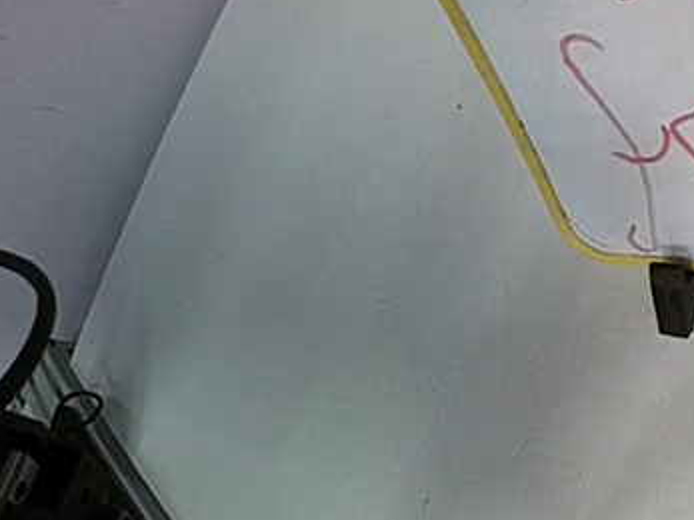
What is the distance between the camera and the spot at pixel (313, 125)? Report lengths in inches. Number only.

18.6

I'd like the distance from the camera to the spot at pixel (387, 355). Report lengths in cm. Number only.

36.6

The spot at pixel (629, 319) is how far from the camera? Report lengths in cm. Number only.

27.6

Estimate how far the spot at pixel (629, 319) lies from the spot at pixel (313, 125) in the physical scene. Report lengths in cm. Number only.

27.0

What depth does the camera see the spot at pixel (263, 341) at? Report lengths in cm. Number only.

44.2

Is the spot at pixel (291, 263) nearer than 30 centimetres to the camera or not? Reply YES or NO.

NO

